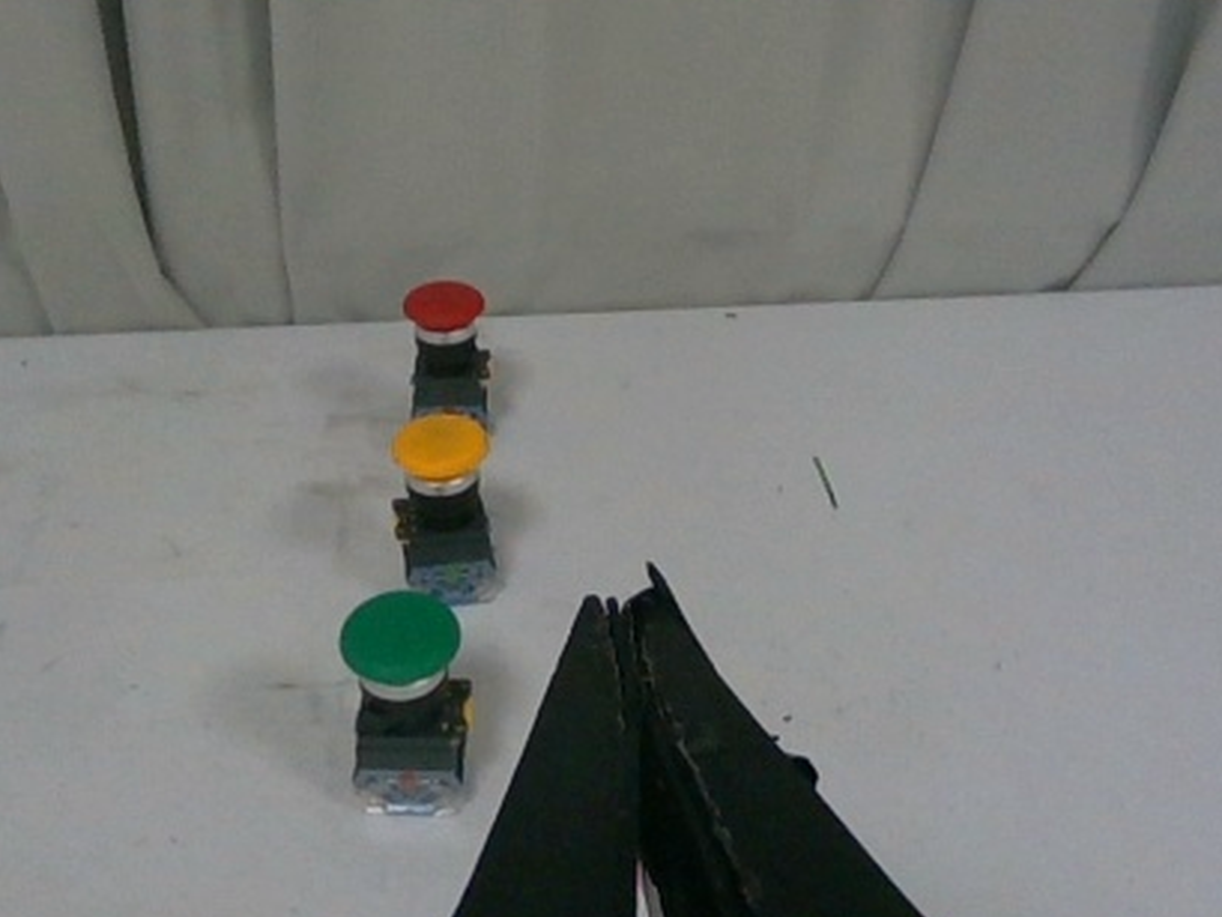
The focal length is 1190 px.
How far off is the yellow button seen at x=437, y=449 from whoever took this picture in centimeters? Round it. -> about 45 cm
I need the width of the green button seen at x=398, y=637. Give it in centimeters. Round it. -> about 4 cm
Checking: how far is the red-capped button seen at x=446, y=306 from the green button seen at x=398, y=637 in centimeters? Round it. -> about 21 cm
So how far away from us is the red-capped button seen at x=446, y=306 in this picture in centimeters? Round it. -> about 55 cm
